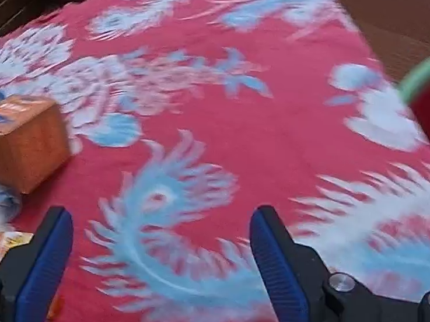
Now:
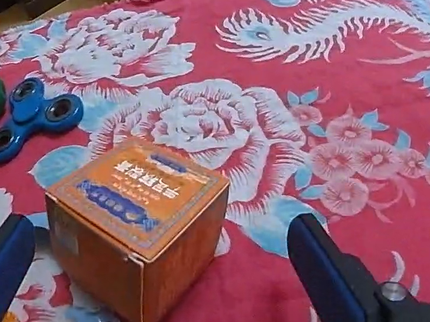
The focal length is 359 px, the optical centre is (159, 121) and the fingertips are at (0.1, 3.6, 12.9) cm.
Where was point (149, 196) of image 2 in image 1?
[12, 112]
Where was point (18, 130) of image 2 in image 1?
out of view
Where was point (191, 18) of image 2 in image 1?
[73, 23]
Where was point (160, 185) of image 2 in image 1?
[19, 107]
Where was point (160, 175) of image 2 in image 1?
[21, 104]
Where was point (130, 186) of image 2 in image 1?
[5, 111]
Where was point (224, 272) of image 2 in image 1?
[78, 162]
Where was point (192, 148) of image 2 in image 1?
[64, 101]
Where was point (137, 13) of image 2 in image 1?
[40, 29]
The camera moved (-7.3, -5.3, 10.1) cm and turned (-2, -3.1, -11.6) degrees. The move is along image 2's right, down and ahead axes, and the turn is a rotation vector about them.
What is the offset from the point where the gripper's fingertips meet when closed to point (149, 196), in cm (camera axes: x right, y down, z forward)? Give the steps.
In image 1: (12, 112)
Lens distortion: large, but it has little effect on this depth
Corrected for the turn = (12, 112) rotated by (2, 3.1, 11.6) degrees = (40, 73)
Shift in y = 73 - 196 = -123 px
Pixels from centre = 73 - 121 = -48 px
Depth = (focal length · move down - pixels from centre · move ahead) / shift = (359 · (-5.3) - (-48) · 10.1) / (-123) = (-1902.7 - (-484.8)) / (-123) = -1417.9 / (-123) = 11.5 cm
Right of the camera = (x - centre x) · depth / focal length = (149 - 159) · 11.5 / 359 = -0.3 cm
Down from the camera = (y - centre y) · depth / focal length = (196 - 121) · 11.5 / 359 = 2.4 cm
Offset = (right, down, depth) - fingertips = (-0.3, 2.4, 11.5) - (0.1, 3.6, 12.9) = (-0.4, -1.2, -1.4) cm
Is that point where the fingertips would close? maybe
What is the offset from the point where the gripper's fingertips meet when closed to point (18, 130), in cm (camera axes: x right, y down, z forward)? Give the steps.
In image 1: out of view, so can't triangulate
Depth ≈ 22.1 cm
Right of the camera ≈ -9.2 cm
Down from the camera ≈ 0.6 cm
Offset = (right, down, depth) - fingertips = (-9.2, 0.6, 22.1) - (0.1, 3.6, 12.9) = (-9.3, -3.0, 9.2) cm
Is that point where the fingertips would close? no
